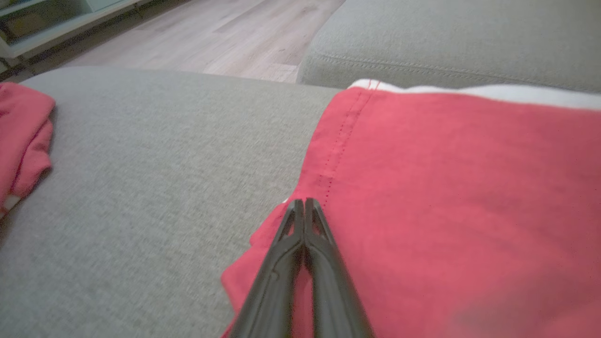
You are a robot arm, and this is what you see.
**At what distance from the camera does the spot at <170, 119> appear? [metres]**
0.198

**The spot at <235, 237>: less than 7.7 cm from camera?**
No

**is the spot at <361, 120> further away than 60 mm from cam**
Yes

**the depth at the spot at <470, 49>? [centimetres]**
30.4

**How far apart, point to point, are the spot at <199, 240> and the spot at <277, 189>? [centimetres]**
4.9

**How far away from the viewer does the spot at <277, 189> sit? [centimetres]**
13.6

